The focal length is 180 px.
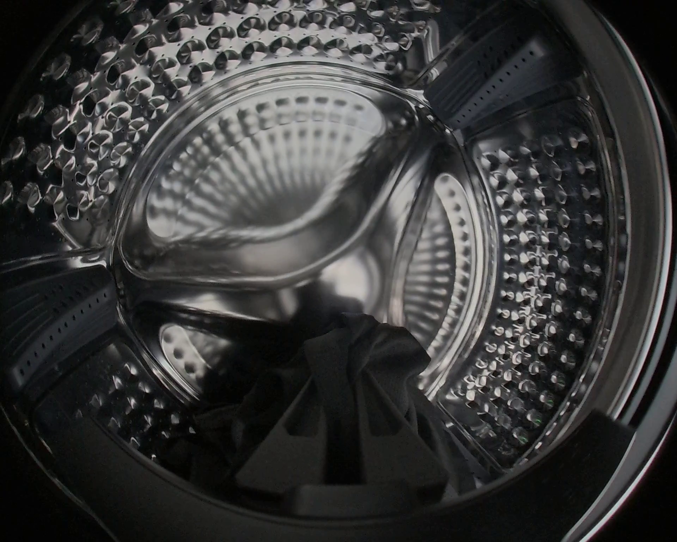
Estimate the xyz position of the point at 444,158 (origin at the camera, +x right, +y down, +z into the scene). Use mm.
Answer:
(127, -133, 179)

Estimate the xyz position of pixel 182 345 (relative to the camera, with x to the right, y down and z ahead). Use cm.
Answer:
(-17.8, 8.6, 16.1)

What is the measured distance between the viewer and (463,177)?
0.188m

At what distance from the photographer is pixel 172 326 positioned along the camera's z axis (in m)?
0.159

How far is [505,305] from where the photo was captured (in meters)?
0.199

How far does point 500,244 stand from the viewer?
0.199m

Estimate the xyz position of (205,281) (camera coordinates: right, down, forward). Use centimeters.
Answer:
(-12.2, 1.0, 14.6)

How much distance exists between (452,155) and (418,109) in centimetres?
7.0

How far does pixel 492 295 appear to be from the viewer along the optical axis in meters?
0.215

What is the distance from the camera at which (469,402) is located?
7.76 inches

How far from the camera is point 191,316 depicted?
0.493ft

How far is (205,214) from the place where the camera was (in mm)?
145

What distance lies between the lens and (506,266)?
19.7 cm
